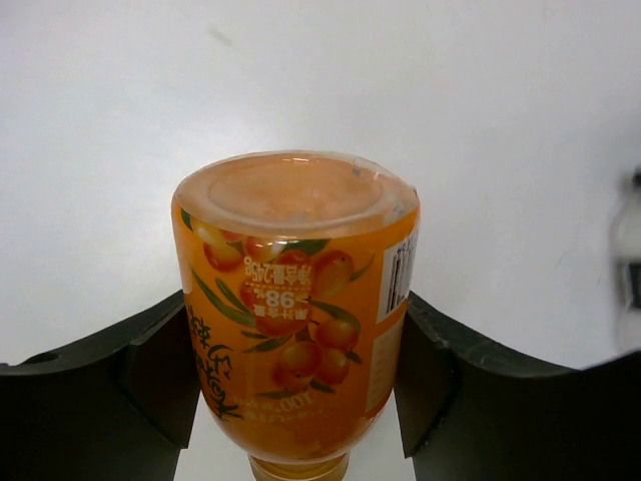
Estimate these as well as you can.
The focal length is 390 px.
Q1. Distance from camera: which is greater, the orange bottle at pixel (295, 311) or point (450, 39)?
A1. It would be point (450, 39).

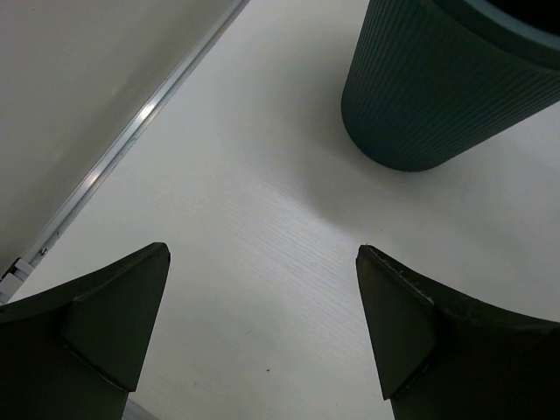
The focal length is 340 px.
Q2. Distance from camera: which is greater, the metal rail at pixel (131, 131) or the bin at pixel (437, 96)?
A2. It would be the metal rail.

